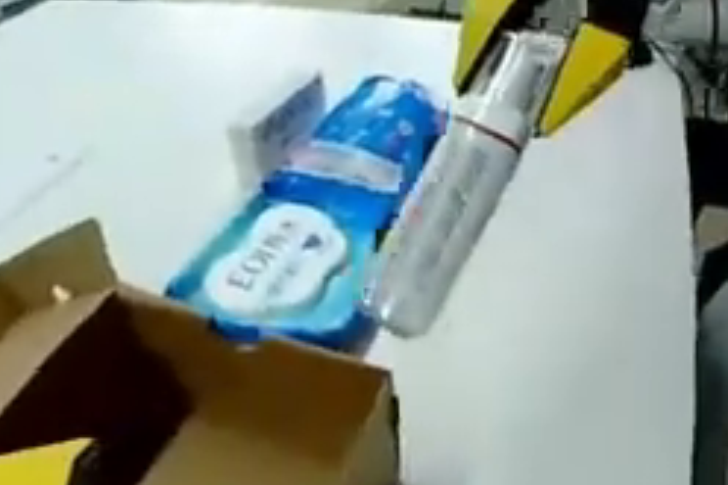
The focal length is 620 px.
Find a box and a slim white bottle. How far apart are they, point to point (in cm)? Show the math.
Box: at (265, 477), depth ≈ 29.3 cm
Slim white bottle: at (468, 174), depth ≈ 22.4 cm
Offset across the image ≈ 18.6 cm
Depth offset = 29.3 − 22.4 = 6.9 cm
Straight-line distance = √(offset across the image² + depth offset²) = √(18.6² + 6.9²) = 19.8 cm
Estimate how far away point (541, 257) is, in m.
0.45
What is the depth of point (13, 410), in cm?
22.0
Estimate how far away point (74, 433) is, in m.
0.26
